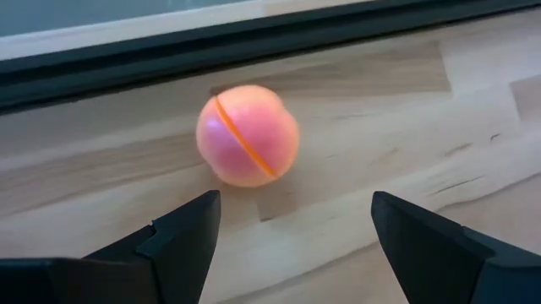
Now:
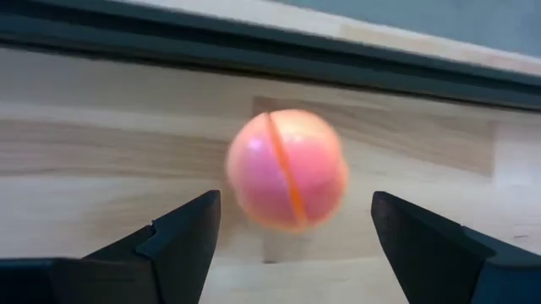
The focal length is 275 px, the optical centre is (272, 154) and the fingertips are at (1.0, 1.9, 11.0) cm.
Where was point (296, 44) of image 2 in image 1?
[226, 33]
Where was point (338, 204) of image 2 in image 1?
[292, 152]
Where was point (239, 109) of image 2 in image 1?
[199, 102]
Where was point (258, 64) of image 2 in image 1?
[201, 60]
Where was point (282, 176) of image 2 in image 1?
[238, 141]
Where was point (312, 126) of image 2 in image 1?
[250, 95]
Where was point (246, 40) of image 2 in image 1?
[186, 45]
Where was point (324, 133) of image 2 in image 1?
[262, 97]
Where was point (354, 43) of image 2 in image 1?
[276, 16]
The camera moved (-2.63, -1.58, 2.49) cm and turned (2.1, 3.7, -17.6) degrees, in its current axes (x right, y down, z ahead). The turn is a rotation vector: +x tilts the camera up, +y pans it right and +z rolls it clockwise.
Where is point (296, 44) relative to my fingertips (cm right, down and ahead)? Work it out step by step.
Same point in image 1: (226, 33)
Lens distortion: small
Corrected for the turn = (226, 33) rotated by (-2.1, -3.7, 17.6) degrees = (246, 33)
Parallax in x = 246 - 296 = -50 px
Pixels from centre = 246 - 272 = -26 px
Depth = (focal length * move right - pixels from centre * move ahead) / parallax = (275 * (-2.63) - (-26) * 2.49) / (-50) = (-723.25 - (-64.74)) / (-50) = -658.51 / (-50) = 13.2 cm
Right of the camera = (x - centre x) * depth / focal length = (296 - 272) * 13.2 / 275 = 1.2 cm
Down from the camera = (y - centre y) * depth / focal length = (44 - 154) * 13.2 / 275 = -5.3 cm
From the fingertips = (right, down, depth) - fingertips = (1.2, -5.3, 13.2) - (1.0, 1.9, 11.0) = (0.2, -7.2, 2.2) cm
Between the fingers? no
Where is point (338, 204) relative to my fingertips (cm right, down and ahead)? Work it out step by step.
Same point in image 1: (292, 152)
Lens distortion: small
Corrected for the turn = (292, 152) rotated by (-2.1, -3.7, 17.6) degrees = (273, 165)
Parallax in x = 273 - 338 = -65 px
Pixels from centre = 273 - 272 = 1 px
Depth = (focal length * move right - pixels from centre * move ahead) / parallax = (275 * (-2.63) - 1 * 2.49) / (-65) = (-723.25 - 2.49) / (-65) = -725.74 / (-65) = 11.2 cm
Right of the camera = (x - centre x) * depth / focal length = (338 - 272) * 11.2 / 275 = 2.7 cm
Down from the camera = (y - centre y) * depth / focal length = (204 - 154) * 11.2 / 275 = 2.0 cm
From the fingertips = (right, down, depth) - fingertips = (2.7, 2.0, 11.2) - (1.0, 1.9, 11.0) = (1.7, 0.1, 0.2) cm
Between the fingers? yes
